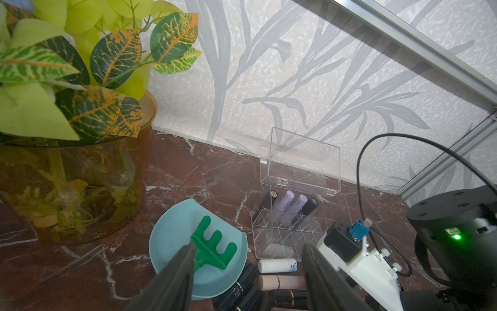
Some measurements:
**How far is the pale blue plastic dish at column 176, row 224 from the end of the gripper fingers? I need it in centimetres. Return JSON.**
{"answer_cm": 23.6}

